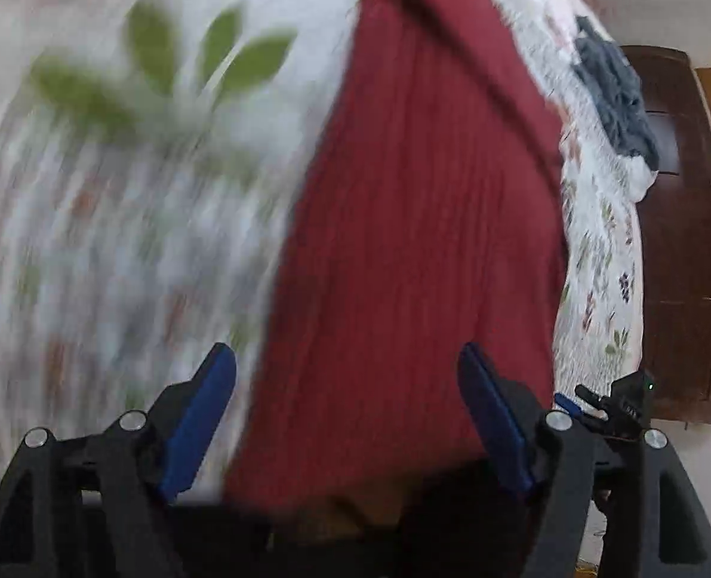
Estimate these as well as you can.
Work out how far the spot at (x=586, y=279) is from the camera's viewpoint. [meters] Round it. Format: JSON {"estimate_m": 0.66}
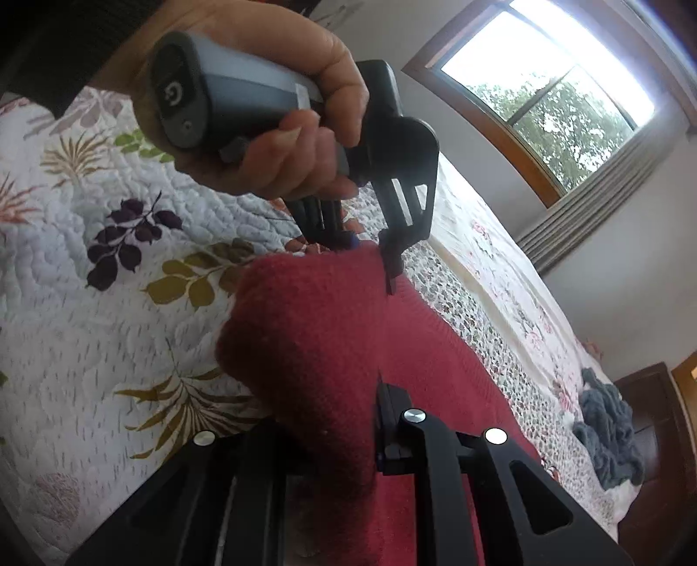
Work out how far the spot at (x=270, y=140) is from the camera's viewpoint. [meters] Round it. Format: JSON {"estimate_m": 0.07}
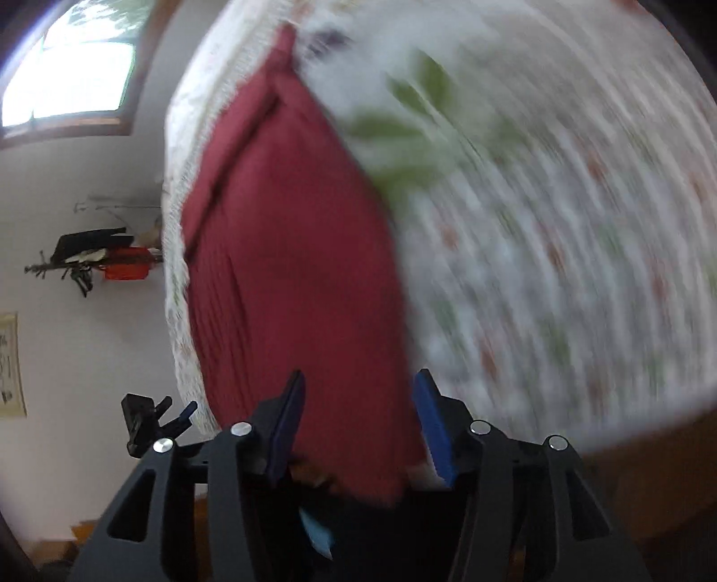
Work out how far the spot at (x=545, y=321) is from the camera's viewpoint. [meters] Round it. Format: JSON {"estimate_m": 0.11}
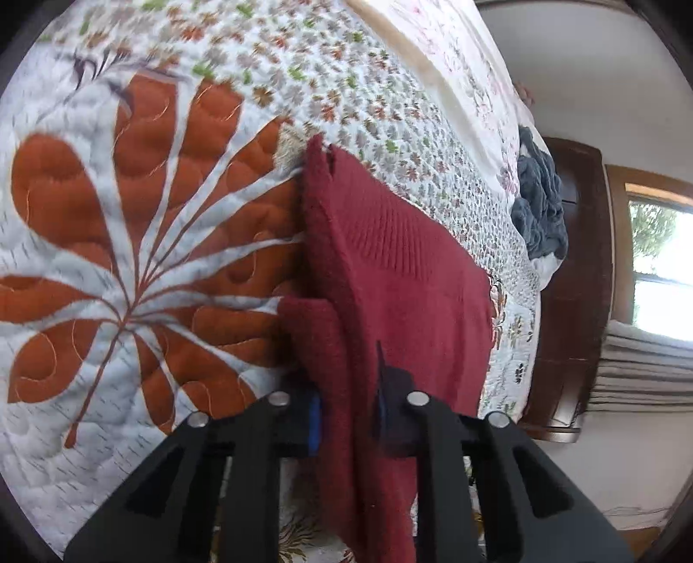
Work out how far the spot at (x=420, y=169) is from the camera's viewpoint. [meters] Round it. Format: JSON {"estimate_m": 0.22}
